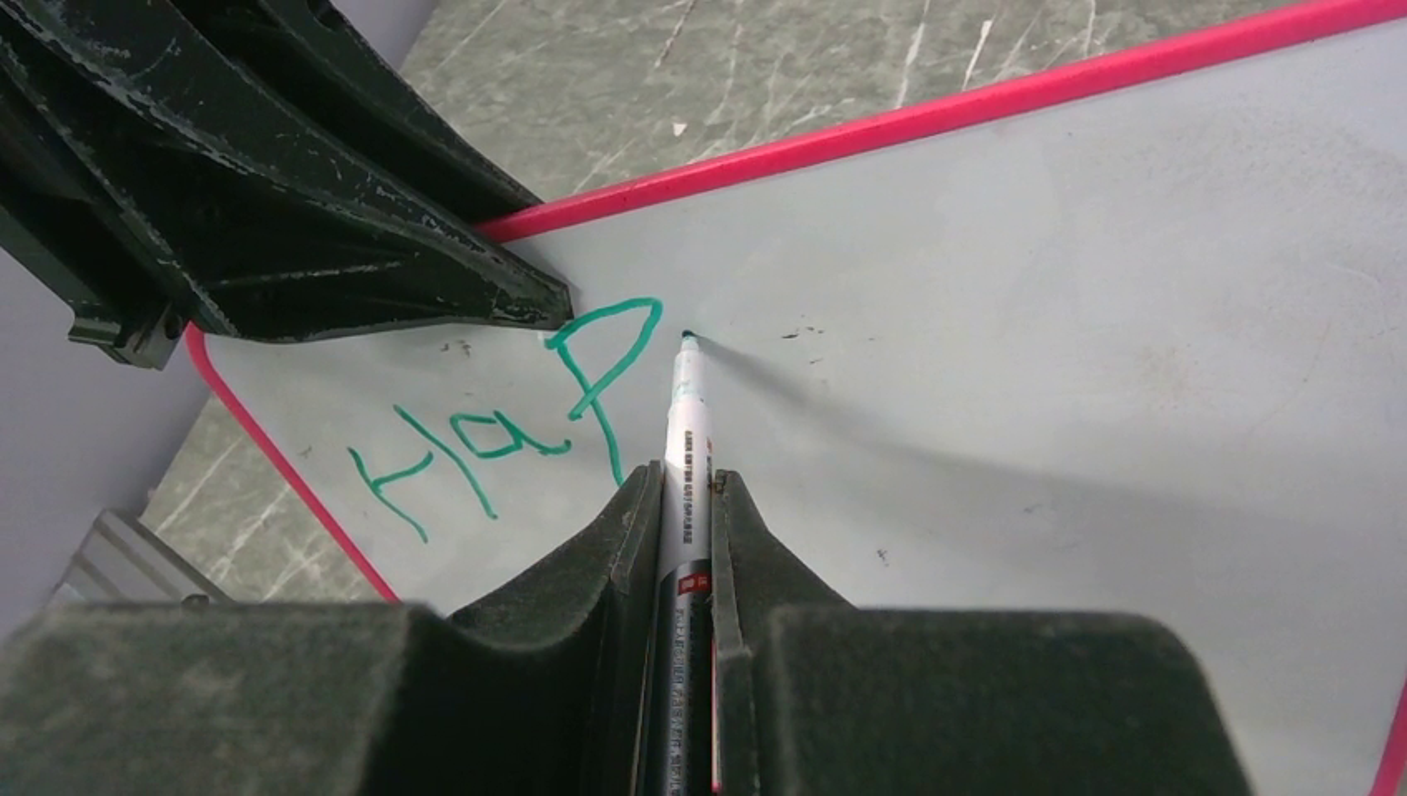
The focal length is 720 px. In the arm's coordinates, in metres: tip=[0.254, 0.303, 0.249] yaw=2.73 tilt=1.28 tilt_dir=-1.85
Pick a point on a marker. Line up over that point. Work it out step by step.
Marker: pixel (681, 647)
Where the gripper would land: (688, 485)
Gap right in the image ≈ 0.014 m
Gap up in the image ≈ -0.033 m
Image right, in the arm's axes = (cos(yaw), sin(yaw)) = (cos(2.73), sin(2.73)) = (-0.916, 0.400)
Image up, in the arm's axes = (-sin(yaw), cos(yaw)) = (-0.400, -0.916)
Move = gap right · image right + gap up · image up = 0.014 · (-0.916, 0.400) + (-0.033) · (-0.400, -0.916) = (0.000, 0.036) m
Target = tip + move = (0.254, 0.303) + (0.000, 0.036) = (0.254, 0.339) m
Distance to move = √(0.000² + 0.036²) = 0.036 m
Lined up before moving (within 0.02 m)? 0.036 ≥ 0.02, so no
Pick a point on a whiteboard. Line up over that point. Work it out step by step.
Whiteboard: pixel (1042, 310)
Where the gripper would land: (688, 485)
Gap right in the image ≈ 0.074 m
Gap up in the image ≈ 0.041 m
Image right, in the arm's axes = (cos(yaw), sin(yaw)) = (cos(2.73), sin(2.73)) = (-0.916, 0.400)
Image up, in the arm's axes = (-sin(yaw), cos(yaw)) = (-0.400, -0.916)
Move = gap right · image right + gap up · image up = 0.074 · (-0.916, 0.400) + 0.041 · (-0.400, -0.916) = (-0.084, -0.008) m
Target = tip + move = (0.254, 0.303) + (-0.084, -0.008) = (0.170, 0.295) m
Distance to move = √((-0.084)² + (-0.008)²) = 0.084 m
Lined up before moving (within 0.02 m)? 0.084 ≥ 0.02, so no
